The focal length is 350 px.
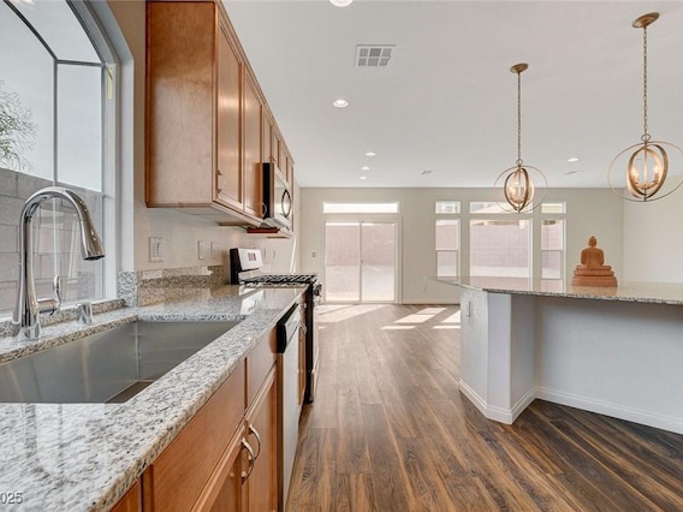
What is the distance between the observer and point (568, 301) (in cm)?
263

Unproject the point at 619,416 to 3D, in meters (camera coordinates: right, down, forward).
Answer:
(1.91, 1.10, 2.43)

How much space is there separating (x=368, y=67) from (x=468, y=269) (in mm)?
6074

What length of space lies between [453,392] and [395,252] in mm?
5140

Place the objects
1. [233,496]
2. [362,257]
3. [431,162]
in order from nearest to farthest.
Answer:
[233,496]
[431,162]
[362,257]

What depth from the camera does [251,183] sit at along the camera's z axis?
2.44m

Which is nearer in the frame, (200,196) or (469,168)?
(200,196)

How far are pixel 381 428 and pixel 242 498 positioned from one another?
1517mm

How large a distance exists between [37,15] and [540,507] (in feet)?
9.38

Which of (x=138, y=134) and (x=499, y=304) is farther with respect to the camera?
(x=499, y=304)

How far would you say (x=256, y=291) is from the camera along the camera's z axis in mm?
2266

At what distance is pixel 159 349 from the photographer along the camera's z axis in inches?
53.4

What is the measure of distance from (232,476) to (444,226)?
25.2 ft

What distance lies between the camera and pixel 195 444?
2.13ft

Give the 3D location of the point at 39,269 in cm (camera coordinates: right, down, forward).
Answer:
(-111, 5, 128)

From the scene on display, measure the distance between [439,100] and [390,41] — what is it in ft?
3.75

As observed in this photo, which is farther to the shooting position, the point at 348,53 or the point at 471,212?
the point at 471,212

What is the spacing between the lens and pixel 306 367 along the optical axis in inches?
102

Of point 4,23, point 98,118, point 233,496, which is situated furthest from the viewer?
point 98,118

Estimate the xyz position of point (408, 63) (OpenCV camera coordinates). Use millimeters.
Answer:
(520, -1505, 2746)

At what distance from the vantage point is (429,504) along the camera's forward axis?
1600mm

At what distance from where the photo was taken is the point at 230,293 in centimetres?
211

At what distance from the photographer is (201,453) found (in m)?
0.68
